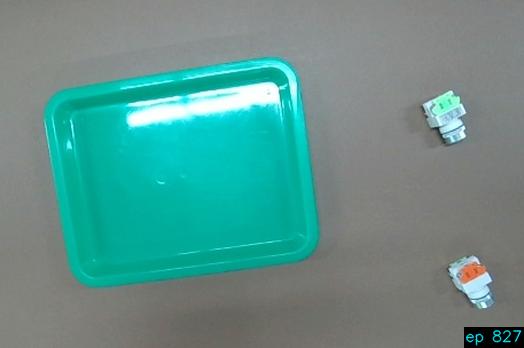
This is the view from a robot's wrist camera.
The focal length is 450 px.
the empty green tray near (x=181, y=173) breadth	0.330 m
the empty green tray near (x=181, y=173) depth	0.597 m
